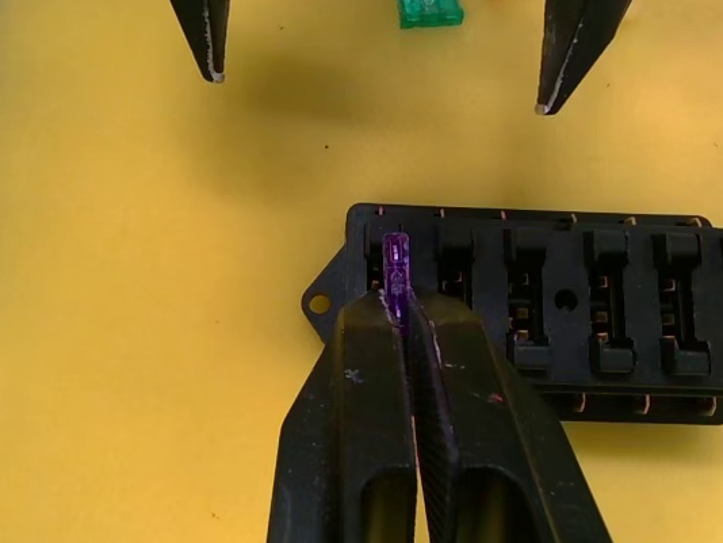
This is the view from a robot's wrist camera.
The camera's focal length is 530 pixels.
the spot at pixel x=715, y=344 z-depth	11.1 cm
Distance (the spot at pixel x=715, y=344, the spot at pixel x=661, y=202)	4.6 cm
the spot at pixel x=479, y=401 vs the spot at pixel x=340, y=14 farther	The spot at pixel x=340, y=14
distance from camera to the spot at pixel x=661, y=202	14.1 cm
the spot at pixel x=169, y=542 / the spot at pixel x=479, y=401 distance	9.1 cm
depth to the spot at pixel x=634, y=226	11.7 cm
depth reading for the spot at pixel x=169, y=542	11.8 cm
